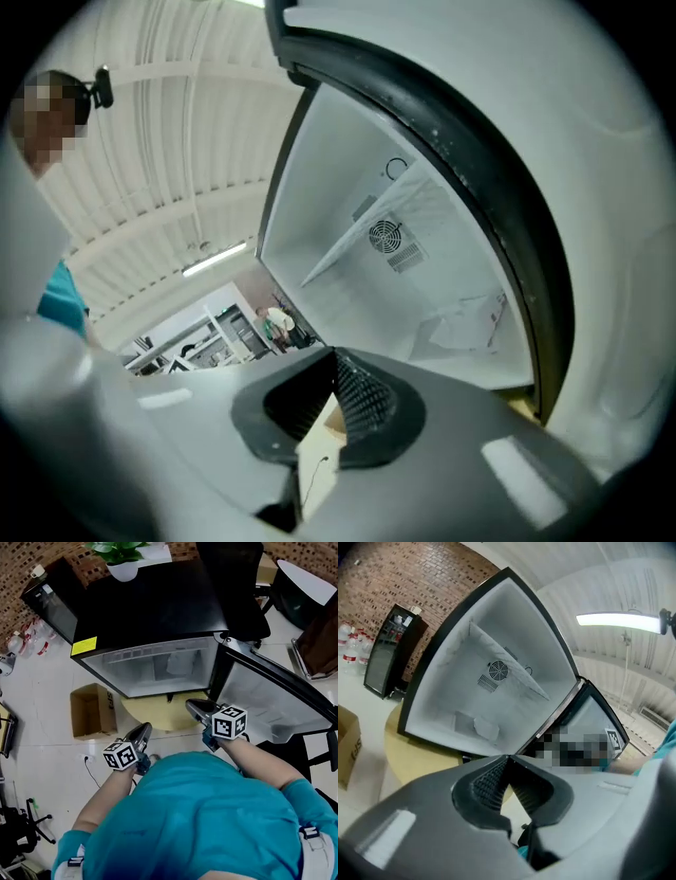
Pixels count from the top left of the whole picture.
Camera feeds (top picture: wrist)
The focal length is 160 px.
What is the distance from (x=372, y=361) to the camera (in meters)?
0.08

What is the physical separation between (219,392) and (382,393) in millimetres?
66

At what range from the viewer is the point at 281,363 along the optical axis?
74mm

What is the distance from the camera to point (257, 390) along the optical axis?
0.05m

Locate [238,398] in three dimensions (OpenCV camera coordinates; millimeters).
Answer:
(-37, 48, 44)

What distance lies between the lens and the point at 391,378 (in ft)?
0.20

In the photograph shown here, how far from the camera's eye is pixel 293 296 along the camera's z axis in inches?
17.07

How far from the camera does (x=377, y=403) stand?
6.0cm

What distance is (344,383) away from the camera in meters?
0.08

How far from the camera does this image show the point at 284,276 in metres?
0.44

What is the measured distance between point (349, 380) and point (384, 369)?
0.075 feet

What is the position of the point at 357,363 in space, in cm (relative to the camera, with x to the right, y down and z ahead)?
(1.1, 4.9, 7.5)

